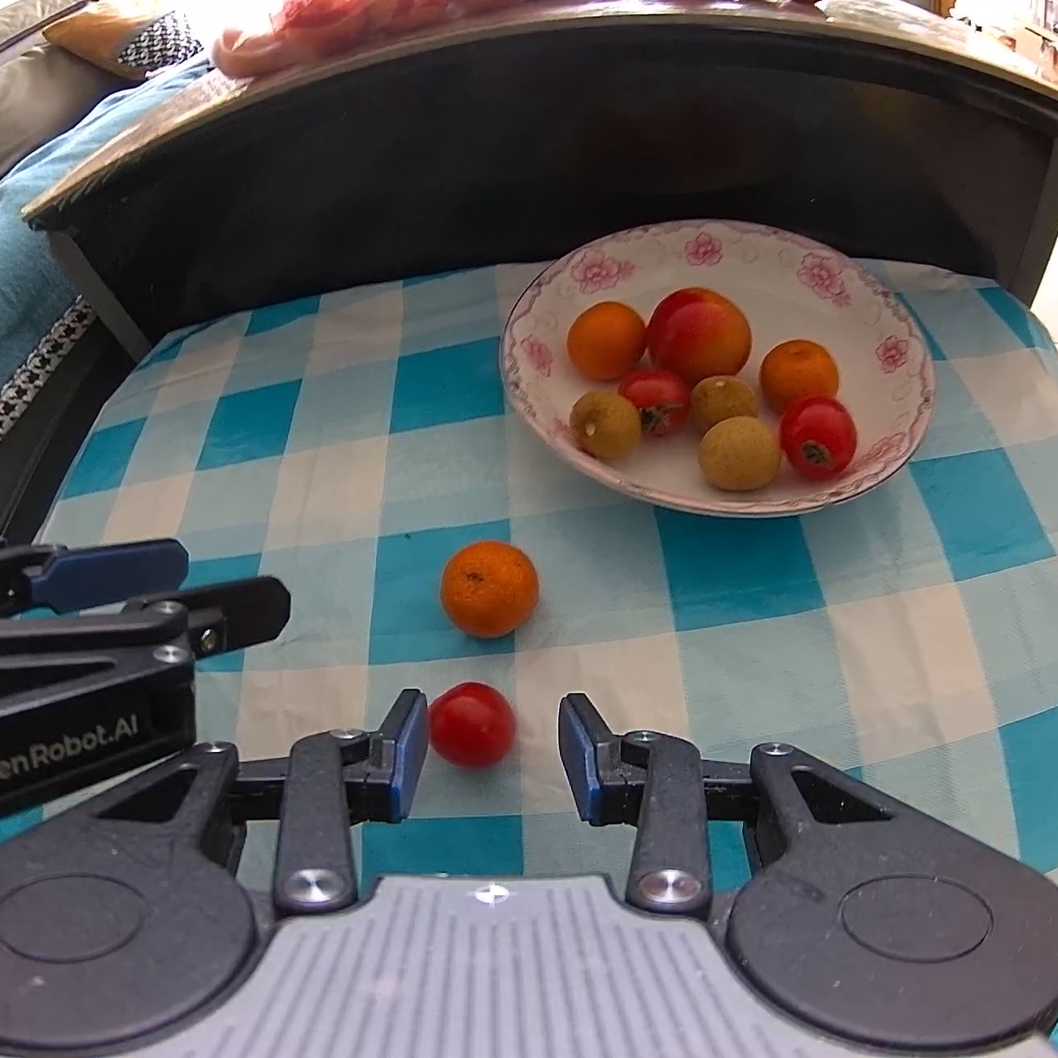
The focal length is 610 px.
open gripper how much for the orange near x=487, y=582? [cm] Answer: roughly 3.3cm
